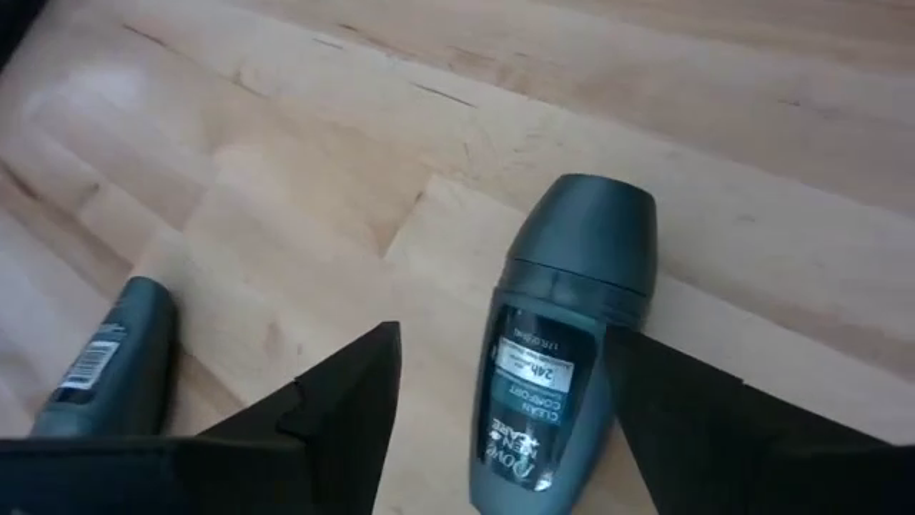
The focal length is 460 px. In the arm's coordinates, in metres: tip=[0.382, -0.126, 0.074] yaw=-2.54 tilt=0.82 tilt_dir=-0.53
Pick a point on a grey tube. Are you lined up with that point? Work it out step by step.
Grey tube: pixel (561, 344)
Going straight down, the gripper lands at: (529, 356)
Gap right in the picture ~ 0.009 m
Gap up in the picture ~ 0.002 m
Picture right, in the arm's axes = (cos(yaw), sin(yaw)) = (cos(-2.54), sin(-2.54)) = (-0.824, -0.566)
Picture up, in the arm's axes = (-sin(yaw), cos(yaw)) = (0.566, -0.824)
Move = gap right * picture right + gap up * picture up = 0.009 * (-0.824, -0.566) + 0.002 * (0.566, -0.824) = (-0.006, -0.007) m
New position = tip + move = (0.382, -0.126) + (-0.006, -0.007) = (0.376, -0.133) m
Length of the move = sqrt((-0.006)**2 + (-0.007)**2) = 0.009 m
Lined up (within 0.02 m)? 0.009 < 0.02, so yes
